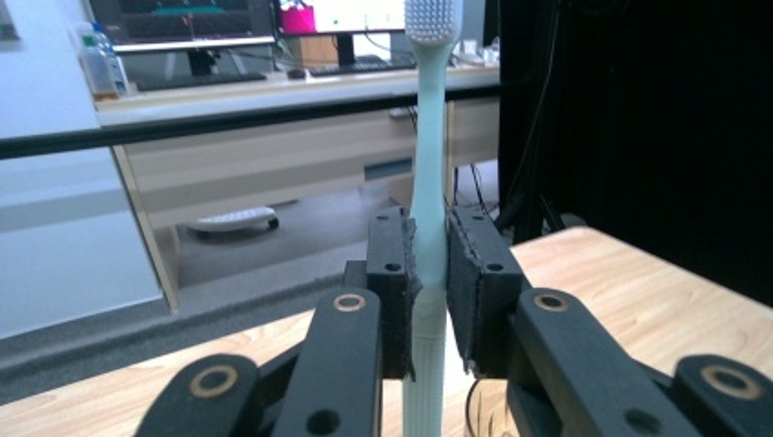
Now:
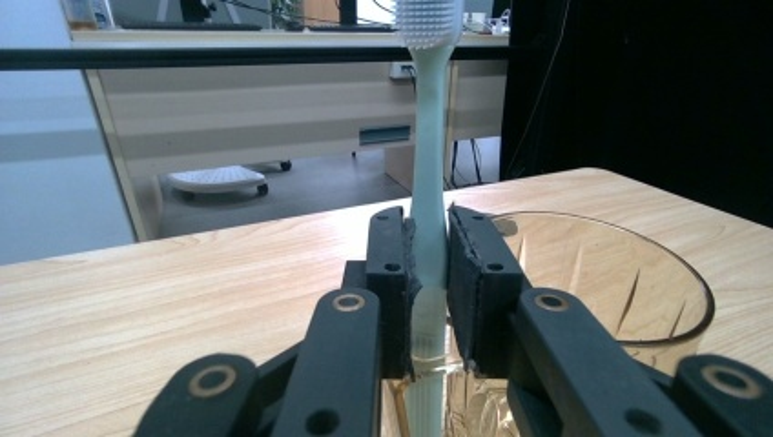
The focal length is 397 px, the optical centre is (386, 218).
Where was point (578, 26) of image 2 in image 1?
[565, 60]
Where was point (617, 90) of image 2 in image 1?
[606, 115]
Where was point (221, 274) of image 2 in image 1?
hidden
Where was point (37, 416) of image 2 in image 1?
out of view
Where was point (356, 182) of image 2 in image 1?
[363, 210]
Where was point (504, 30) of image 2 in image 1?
[495, 59]
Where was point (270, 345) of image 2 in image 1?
out of view
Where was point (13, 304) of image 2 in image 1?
[116, 416]
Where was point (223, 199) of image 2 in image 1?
[236, 235]
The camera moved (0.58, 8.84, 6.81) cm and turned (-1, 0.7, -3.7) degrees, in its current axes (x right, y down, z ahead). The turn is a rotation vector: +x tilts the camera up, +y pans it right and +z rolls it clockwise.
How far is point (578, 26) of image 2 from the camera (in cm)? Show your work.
In image 1: (565, 60)
Lens distortion: small
Without the rotation = (565, 60) rotated by (1, -0.7, 3.7) degrees = (570, 65)
Shift in y = 65 - 26 = 39 px
Pixels from centre = 65 - 218 = -153 px
Depth = (focal length * move down - pixels from centre * move ahead) / shift = (397 * 8.84 - (-153) * 6.81) / 39 = (3509.48 - (-1041.93)) / 39 = 4551.41 / 39 = 116.7 cm
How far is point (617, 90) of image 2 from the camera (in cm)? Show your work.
In image 1: (606, 115)
Lens distortion: small
Without the rotation = (606, 115) rotated by (1, -0.7, 3.7) degrees = (607, 123)
Shift in y = 123 - 90 = 33 px
Pixels from centre = 123 - 218 = -95 px
Depth = (focal length * move down - pixels from centre * move ahead) / shift = (397 * 8.84 - (-95) * 6.81) / 33 = (3509.48 - (-646.95)) / 33 = 4156.43 / 33 = 126.0 cm
